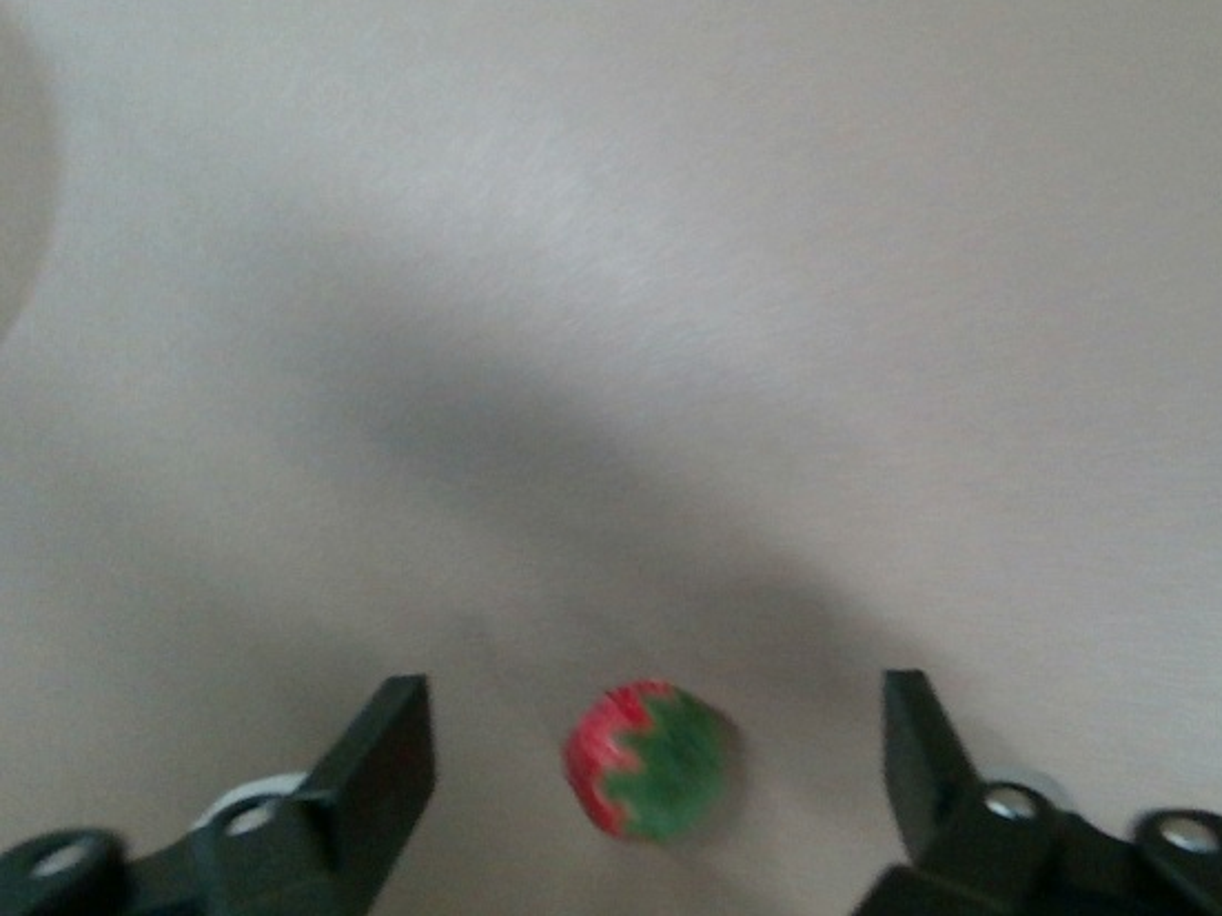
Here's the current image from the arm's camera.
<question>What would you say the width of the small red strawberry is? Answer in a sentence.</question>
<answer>I'd put it at 32 mm.</answer>
